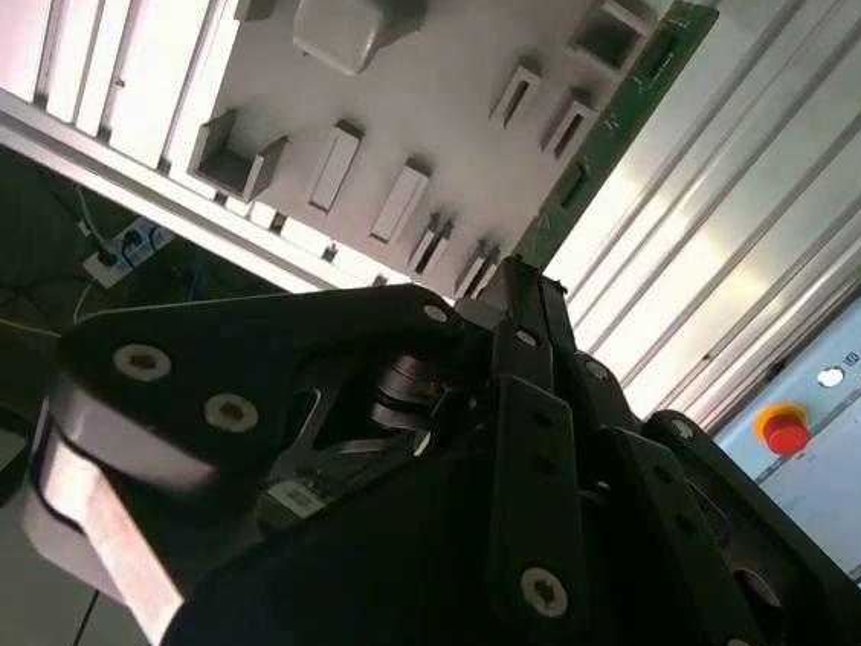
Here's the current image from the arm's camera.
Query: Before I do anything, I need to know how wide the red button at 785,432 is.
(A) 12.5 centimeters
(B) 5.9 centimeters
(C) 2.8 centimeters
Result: C
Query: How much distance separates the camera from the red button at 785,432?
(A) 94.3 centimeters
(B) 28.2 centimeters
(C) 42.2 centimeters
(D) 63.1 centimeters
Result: C
